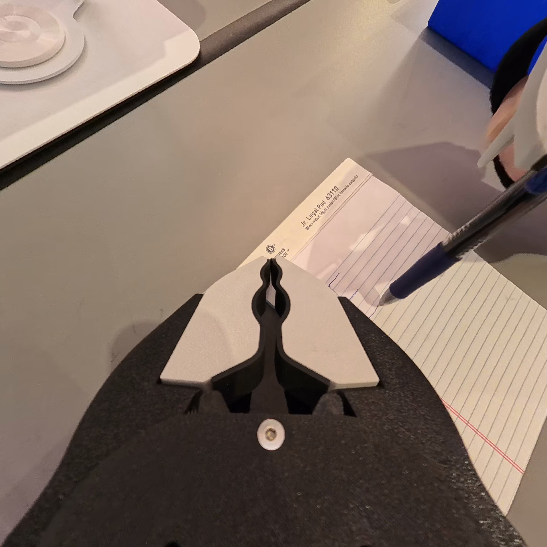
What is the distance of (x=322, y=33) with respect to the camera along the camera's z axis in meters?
0.221

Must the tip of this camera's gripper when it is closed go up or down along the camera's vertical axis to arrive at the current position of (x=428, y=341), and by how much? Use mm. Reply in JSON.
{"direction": "down", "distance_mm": 51}

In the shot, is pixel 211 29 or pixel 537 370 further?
pixel 211 29

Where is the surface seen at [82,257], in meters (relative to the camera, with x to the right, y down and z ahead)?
(-0.116, -0.010, 0.139)

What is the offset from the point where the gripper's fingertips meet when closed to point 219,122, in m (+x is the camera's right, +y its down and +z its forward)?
(-0.041, -0.110, 0.034)

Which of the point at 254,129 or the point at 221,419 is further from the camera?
the point at 254,129

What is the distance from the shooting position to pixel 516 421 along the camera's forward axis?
0.140 m

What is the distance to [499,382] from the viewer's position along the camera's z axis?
0.146 meters

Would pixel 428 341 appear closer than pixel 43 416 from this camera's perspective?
No

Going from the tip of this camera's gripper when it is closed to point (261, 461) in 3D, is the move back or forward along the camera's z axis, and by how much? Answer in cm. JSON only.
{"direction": "back", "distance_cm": 9.9}

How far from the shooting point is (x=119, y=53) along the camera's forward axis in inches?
7.16

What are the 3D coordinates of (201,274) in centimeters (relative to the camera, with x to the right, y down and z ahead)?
(-4.5, 0.0, 14.5)

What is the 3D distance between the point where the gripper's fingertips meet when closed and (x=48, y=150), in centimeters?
17.1

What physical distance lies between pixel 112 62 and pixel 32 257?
162mm

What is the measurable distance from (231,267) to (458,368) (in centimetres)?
15.7

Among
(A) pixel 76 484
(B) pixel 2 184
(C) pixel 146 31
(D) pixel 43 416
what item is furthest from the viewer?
(C) pixel 146 31

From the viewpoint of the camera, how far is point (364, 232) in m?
0.165

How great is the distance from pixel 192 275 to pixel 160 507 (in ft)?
0.379

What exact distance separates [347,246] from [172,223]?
12.0 cm

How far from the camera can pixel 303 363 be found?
2.71 inches

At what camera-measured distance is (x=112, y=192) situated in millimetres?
153

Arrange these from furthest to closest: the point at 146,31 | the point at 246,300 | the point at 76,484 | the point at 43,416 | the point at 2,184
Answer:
the point at 146,31 → the point at 2,184 → the point at 43,416 → the point at 246,300 → the point at 76,484

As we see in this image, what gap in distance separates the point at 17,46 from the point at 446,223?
0.337 metres

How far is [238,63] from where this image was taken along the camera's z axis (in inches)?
7.81

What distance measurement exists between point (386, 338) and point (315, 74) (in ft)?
0.776

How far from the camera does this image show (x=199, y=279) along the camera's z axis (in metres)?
0.143

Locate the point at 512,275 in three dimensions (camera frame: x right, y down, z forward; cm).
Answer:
(17.6, 0.1, 16.9)
